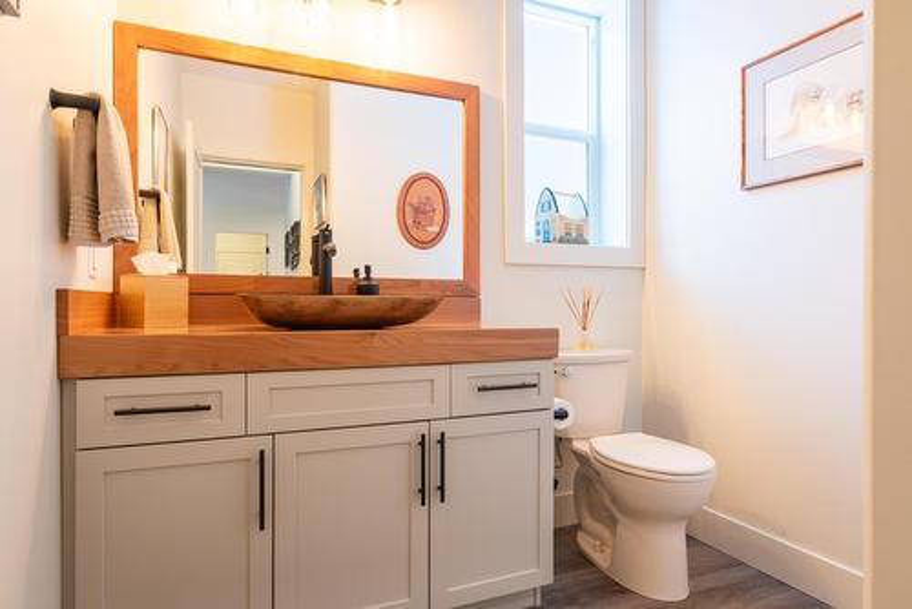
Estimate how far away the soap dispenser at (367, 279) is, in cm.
181.4
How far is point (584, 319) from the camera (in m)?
2.359
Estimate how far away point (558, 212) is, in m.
2.418
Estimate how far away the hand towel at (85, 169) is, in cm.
114.7
